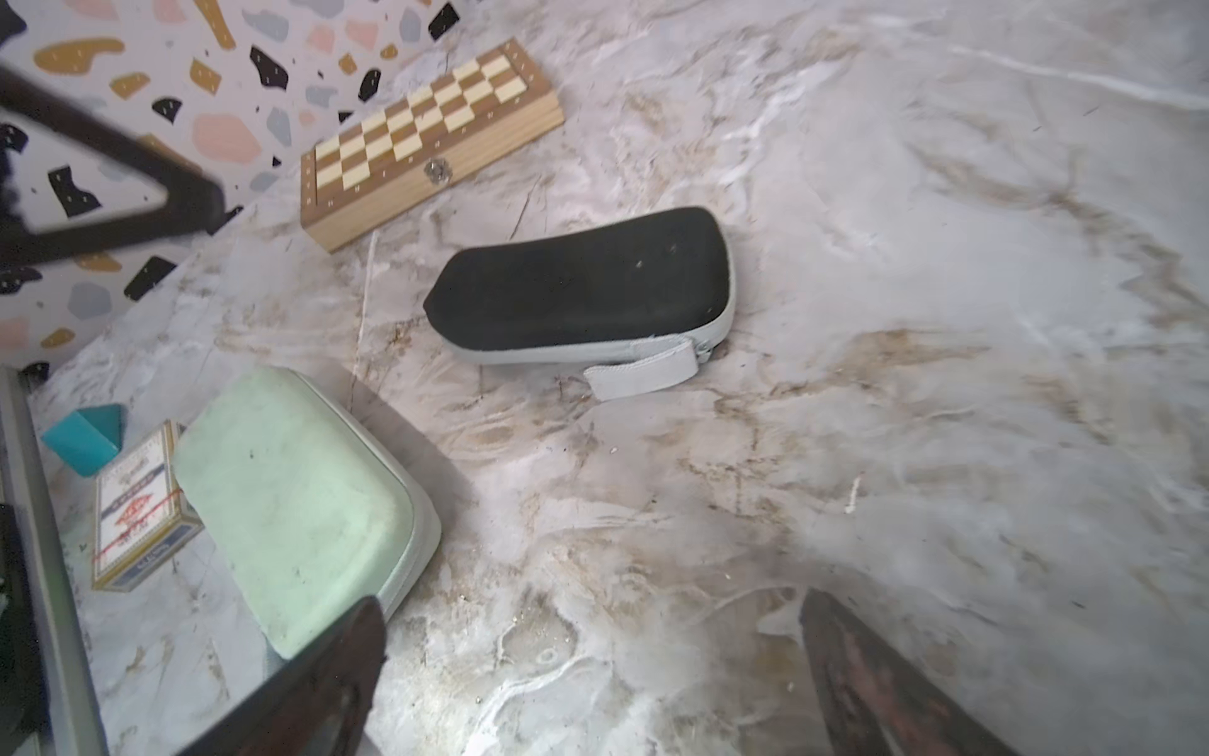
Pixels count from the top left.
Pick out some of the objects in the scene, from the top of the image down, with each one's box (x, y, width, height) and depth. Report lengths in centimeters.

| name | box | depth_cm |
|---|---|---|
| black and gray case | [424, 207, 311, 192] | 21.1 |
| mint green zipper case | [174, 367, 267, 291] | 20.4 |
| playing card box | [93, 421, 110, 171] | 26.4 |

